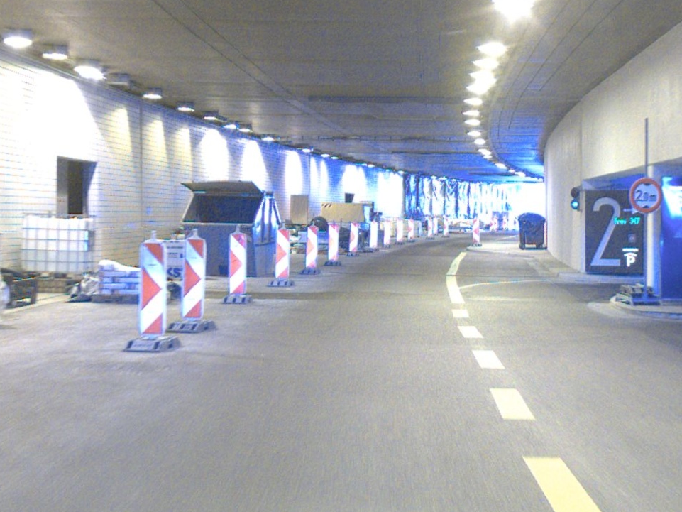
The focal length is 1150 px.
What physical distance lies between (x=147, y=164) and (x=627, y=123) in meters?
14.1

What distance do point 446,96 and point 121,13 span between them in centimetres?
1342

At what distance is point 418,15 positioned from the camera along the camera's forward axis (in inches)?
684

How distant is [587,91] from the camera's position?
27513 millimetres

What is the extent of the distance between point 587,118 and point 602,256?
3.39m

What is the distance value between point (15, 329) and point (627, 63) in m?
13.1

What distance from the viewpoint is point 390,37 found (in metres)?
19.8

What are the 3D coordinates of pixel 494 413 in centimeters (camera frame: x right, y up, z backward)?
(121, -118, -905)

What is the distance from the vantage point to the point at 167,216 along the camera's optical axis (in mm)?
33542

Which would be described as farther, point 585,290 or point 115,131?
point 115,131

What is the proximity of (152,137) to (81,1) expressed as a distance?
15111mm

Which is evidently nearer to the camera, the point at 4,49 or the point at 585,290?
the point at 4,49

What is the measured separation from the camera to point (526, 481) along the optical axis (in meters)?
6.80

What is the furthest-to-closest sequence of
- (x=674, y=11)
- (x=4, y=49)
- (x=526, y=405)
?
(x=4, y=49), (x=674, y=11), (x=526, y=405)

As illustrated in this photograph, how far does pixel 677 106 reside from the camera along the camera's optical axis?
18.0 m

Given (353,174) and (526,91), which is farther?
(353,174)

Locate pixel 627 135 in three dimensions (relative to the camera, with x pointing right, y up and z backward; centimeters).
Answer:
(571, 229, -2257)

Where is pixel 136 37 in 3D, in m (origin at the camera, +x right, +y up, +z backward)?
(-3.61, 3.68, -20.27)

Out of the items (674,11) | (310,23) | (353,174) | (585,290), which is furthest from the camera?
(353,174)

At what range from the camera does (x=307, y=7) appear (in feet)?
55.3

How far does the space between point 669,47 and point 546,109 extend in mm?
14220

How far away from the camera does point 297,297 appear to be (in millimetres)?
20991

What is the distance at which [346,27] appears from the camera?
61.9 feet
